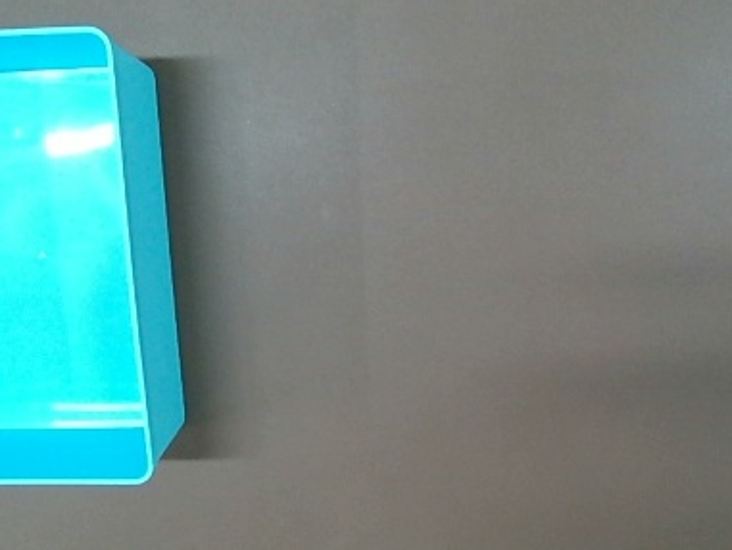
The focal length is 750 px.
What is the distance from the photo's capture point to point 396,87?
1.954 ft

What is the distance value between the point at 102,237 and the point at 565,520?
46.1cm

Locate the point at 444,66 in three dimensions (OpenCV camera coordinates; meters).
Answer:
(0.062, -0.162, 0.590)

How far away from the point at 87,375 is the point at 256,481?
0.172 meters

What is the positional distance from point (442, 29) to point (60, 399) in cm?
44.7

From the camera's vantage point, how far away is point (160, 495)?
0.661m

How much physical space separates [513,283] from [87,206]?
0.356 metres

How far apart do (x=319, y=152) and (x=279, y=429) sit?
0.774 ft

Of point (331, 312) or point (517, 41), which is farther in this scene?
point (331, 312)

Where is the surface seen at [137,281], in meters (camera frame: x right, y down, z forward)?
(-0.163, 0.006, 0.546)

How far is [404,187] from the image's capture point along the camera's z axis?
23.81 inches

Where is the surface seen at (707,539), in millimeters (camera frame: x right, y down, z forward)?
(299, 231, 616)

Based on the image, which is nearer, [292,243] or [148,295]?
[148,295]

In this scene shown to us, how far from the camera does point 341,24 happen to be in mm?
594

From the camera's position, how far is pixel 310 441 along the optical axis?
640mm

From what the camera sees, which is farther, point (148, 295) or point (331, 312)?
point (331, 312)

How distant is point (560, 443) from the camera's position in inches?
24.33

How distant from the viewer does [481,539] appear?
2.088 feet

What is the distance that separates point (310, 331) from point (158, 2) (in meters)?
0.284

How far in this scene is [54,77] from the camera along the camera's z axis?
623mm

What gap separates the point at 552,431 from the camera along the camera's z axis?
2.026 ft
